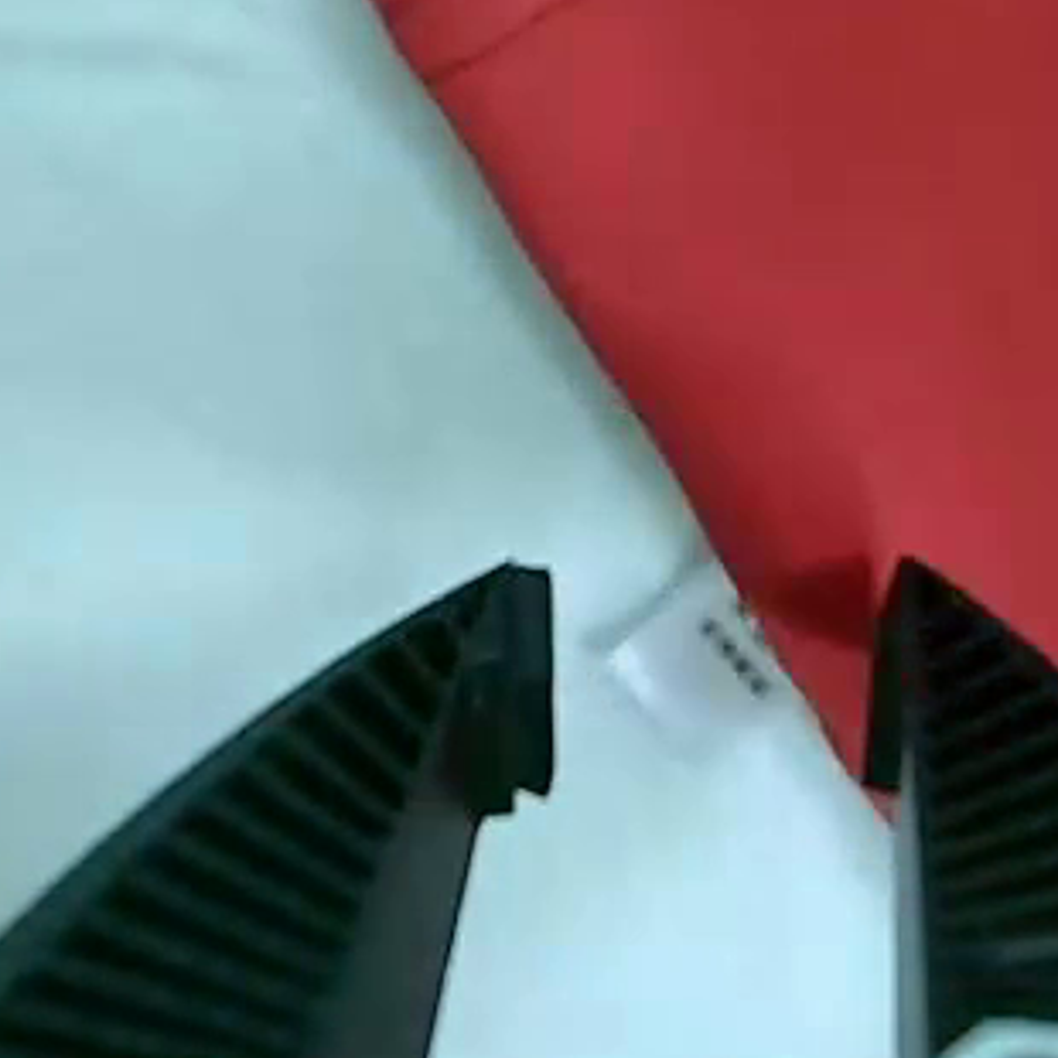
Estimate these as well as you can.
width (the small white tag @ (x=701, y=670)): 1.4 centimeters
